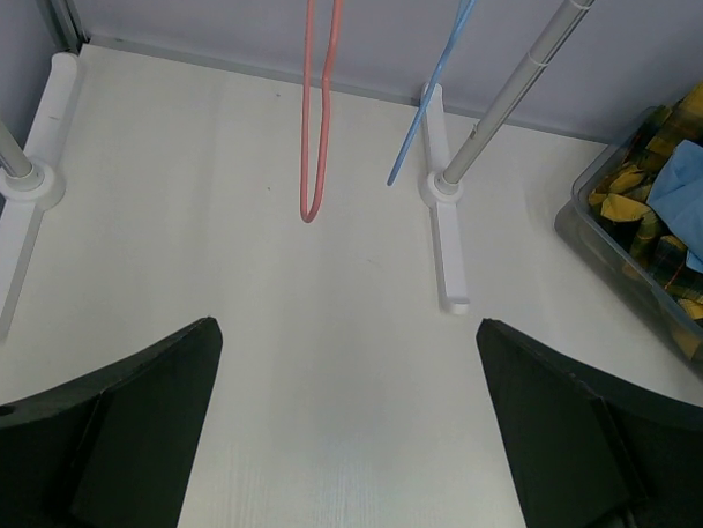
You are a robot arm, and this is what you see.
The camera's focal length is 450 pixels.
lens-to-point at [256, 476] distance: 45.9 centimeters
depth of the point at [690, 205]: 56.1 centimeters
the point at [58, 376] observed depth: 45.2 centimeters
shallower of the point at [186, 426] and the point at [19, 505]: the point at [19, 505]
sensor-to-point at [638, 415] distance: 7.1 centimeters
